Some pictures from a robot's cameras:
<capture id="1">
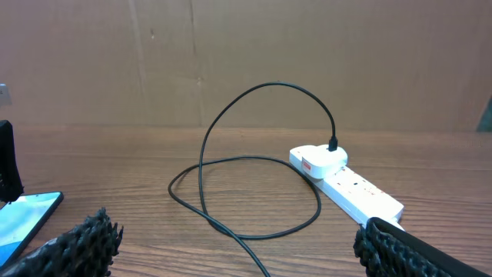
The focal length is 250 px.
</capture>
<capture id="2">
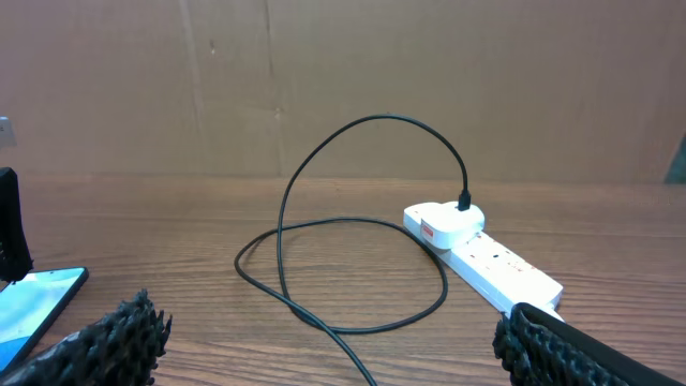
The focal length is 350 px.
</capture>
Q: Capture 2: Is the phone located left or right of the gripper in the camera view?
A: left
